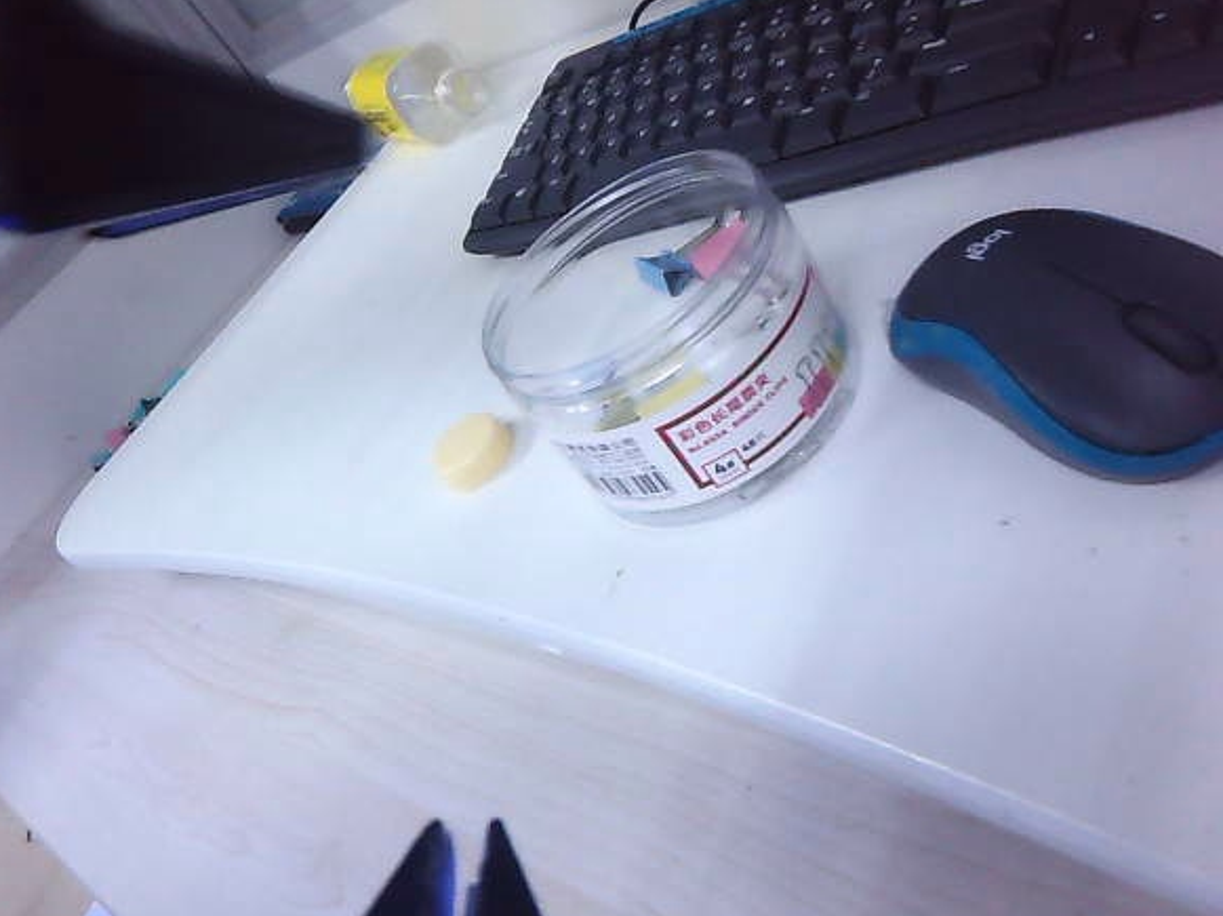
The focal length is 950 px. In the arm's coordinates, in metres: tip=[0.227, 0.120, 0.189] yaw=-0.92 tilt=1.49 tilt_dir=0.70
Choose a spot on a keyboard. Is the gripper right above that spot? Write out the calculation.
Keyboard: at (847, 72)
Going straight down, the gripper lands: below the picture
Offset right in the picture ≈ 0.089 m
Offset up in the picture ≈ 0.331 m
Picture right, in the arm's axes = (cos(yaw), sin(yaw)) = (cos(-0.92), sin(-0.92)) = (0.606, -0.796)
Picture up, in the arm's axes = (-sin(yaw), cos(yaw)) = (0.796, 0.606)
Move = offset right × picture right + offset up × picture up = 0.089 × (0.606, -0.796) + 0.331 × (0.796, 0.606) = (0.317, 0.130) m
Goal = tip + move = (0.227, 0.120) + (0.317, 0.130) = (0.544, 0.250) m
Length of the move = √(0.317² + 0.130²) = 0.343 m
Lined up (within 0.02 m)? 0.343 ≥ 0.02, so no
